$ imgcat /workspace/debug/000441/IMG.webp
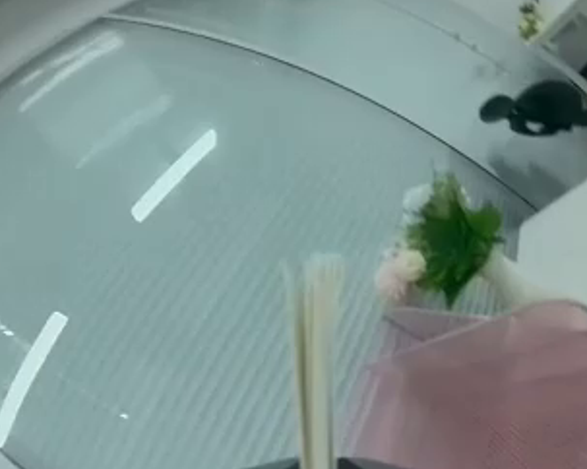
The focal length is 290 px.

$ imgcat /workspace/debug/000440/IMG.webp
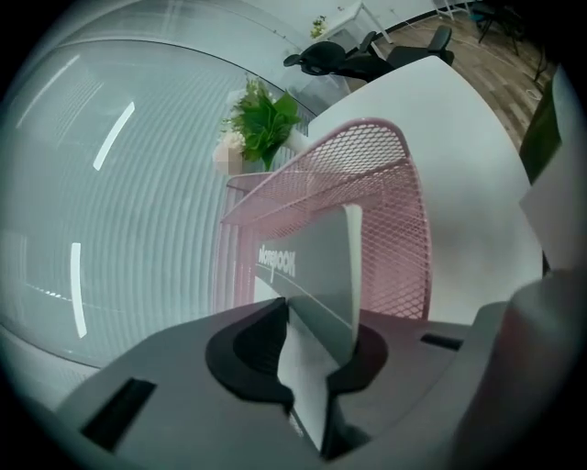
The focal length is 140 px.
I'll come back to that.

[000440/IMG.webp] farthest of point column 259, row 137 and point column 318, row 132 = point column 318, row 132
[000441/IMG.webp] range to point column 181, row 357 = 39 cm
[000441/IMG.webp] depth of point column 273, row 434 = 35 cm
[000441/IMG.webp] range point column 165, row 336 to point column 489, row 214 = 51 cm
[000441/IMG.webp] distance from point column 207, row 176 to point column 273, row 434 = 48 cm
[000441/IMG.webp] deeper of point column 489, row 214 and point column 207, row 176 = point column 207, row 176
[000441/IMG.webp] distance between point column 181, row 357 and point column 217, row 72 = 75 cm
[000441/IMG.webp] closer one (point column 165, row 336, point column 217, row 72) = point column 165, row 336
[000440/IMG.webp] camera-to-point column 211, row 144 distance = 30 cm
